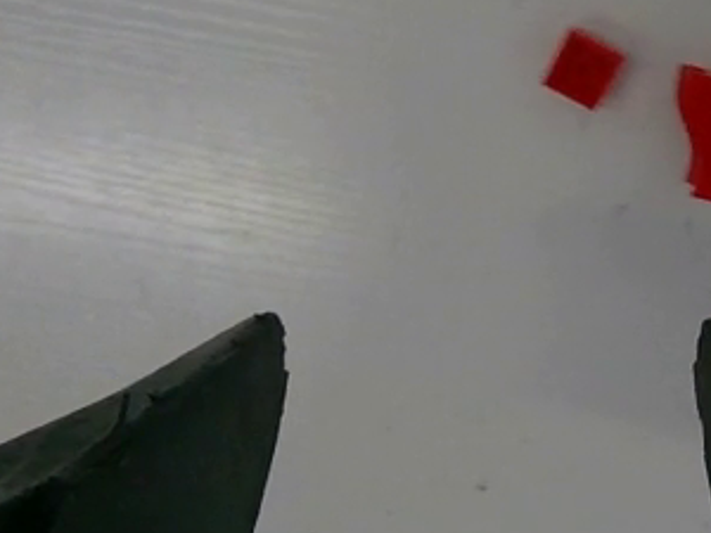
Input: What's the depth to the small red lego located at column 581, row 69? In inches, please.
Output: approx. 9.1 in
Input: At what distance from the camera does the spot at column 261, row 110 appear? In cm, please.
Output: approx. 26.4 cm
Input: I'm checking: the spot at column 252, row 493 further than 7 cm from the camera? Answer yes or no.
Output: yes
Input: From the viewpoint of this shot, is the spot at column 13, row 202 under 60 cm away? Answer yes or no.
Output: yes
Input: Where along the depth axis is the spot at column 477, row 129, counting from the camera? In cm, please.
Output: approx. 25.2 cm
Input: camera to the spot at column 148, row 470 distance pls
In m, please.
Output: approx. 0.107 m
